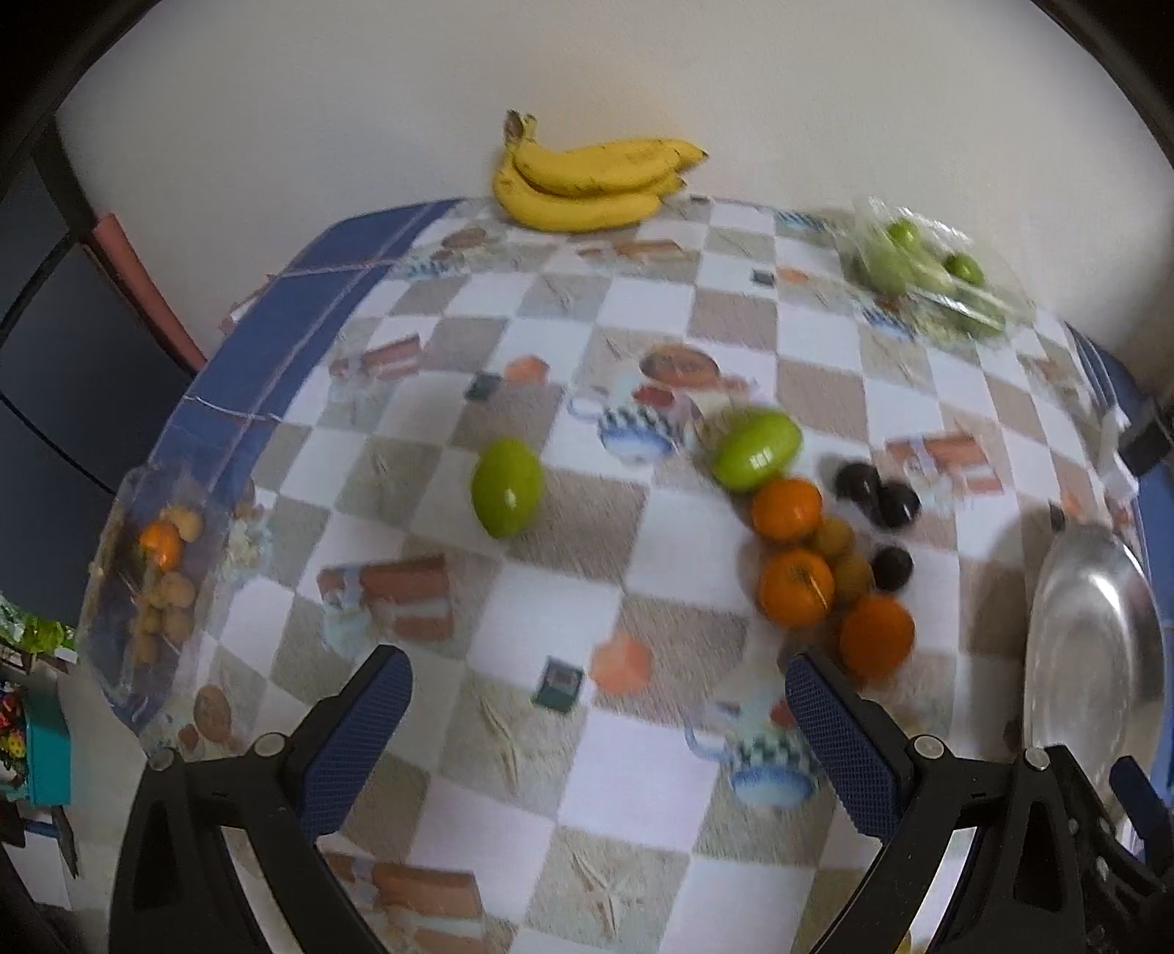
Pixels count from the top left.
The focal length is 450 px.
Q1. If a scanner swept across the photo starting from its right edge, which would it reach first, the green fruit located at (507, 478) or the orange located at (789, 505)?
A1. the orange

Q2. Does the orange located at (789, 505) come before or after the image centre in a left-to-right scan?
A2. after

